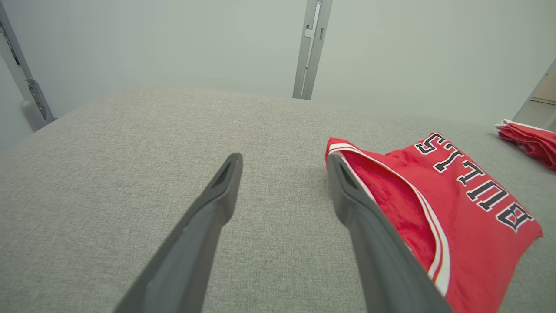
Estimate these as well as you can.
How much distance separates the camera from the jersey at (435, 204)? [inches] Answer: Approximately 8.4 in.
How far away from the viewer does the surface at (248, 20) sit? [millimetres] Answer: Approximately 684 mm.
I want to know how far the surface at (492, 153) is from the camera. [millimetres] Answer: Approximately 378 mm.
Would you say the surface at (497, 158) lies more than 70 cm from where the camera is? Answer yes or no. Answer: No.
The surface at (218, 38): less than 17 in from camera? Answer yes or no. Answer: No.
